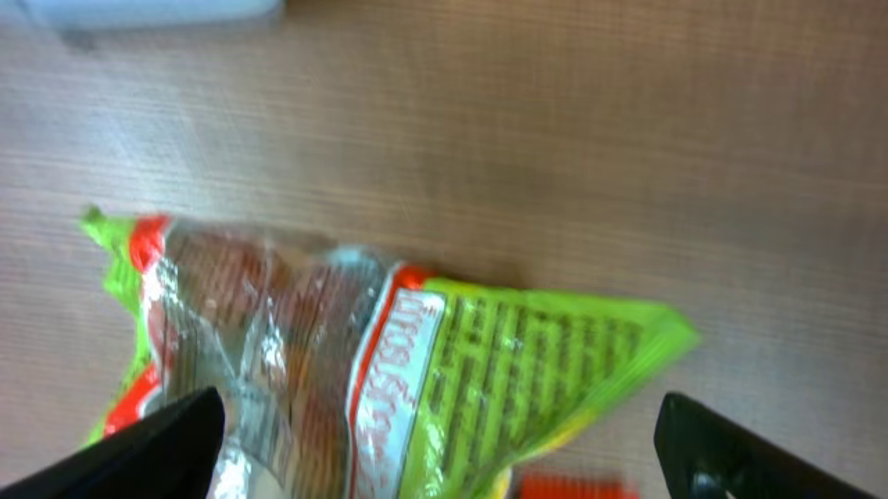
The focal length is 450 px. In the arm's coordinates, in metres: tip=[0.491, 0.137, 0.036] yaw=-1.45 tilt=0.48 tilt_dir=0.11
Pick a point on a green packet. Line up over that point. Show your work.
Green packet: pixel (405, 379)
Where the gripper would land: (438, 370)
Offset right in the image ≈ -0.009 m
Offset up in the image ≈ -0.003 m
Image right, in the arm's axes = (cos(yaw), sin(yaw)) = (cos(-1.45), sin(-1.45)) = (0.121, -0.993)
Image up, in the arm's axes = (-sin(yaw), cos(yaw)) = (0.993, 0.121)
Move = offset right × image right + offset up × image up = -0.009 × (0.121, -0.993) + (-0.003) × (0.993, 0.121) = (-0.004, 0.009) m
Target = tip + move = (0.491, 0.137) + (-0.004, 0.009) = (0.487, 0.146) m
Length of the move = √((-0.004)² + 0.009²) = 0.010 m
Lined up already (within 0.02 m)? 0.010 < 0.02, so yes
